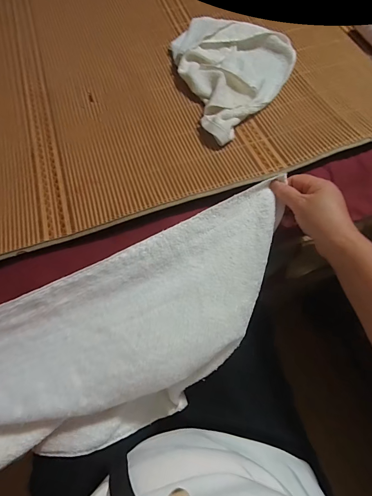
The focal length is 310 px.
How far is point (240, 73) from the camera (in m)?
0.583
